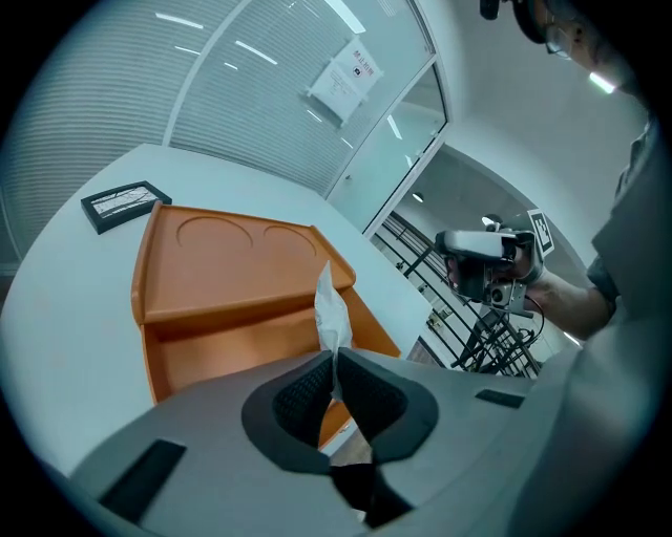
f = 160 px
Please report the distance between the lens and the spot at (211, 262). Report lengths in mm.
124 mm or so.

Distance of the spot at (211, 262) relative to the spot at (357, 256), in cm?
About 45.7 cm, straight-line.

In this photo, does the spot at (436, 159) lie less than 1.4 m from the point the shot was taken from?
No.

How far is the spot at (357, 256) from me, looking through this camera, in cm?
Depth: 53.8 cm.

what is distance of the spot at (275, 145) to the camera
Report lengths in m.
The camera is 0.709 m from the spot at (275, 145).

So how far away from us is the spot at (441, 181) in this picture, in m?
Depth: 3.794 m.

